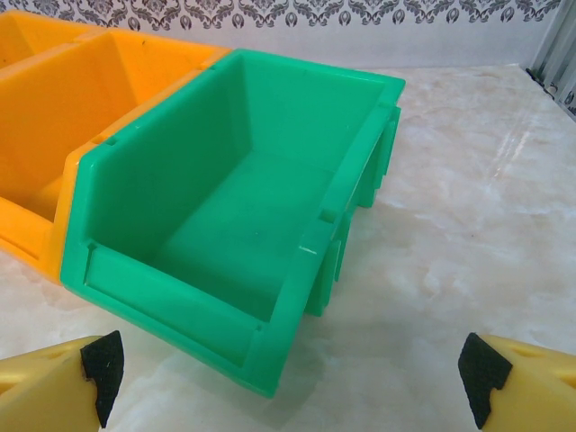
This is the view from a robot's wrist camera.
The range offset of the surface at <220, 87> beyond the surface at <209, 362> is 8.7 cm.
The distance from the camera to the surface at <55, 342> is 18.7 cm.
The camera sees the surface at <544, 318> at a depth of 18.9 cm.
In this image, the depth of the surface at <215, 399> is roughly 16.6 cm.
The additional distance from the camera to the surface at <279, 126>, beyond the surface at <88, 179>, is 10.5 cm.
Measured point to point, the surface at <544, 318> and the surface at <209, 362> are 17.7 cm apart.
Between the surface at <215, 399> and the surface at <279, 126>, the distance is 18.7 cm.
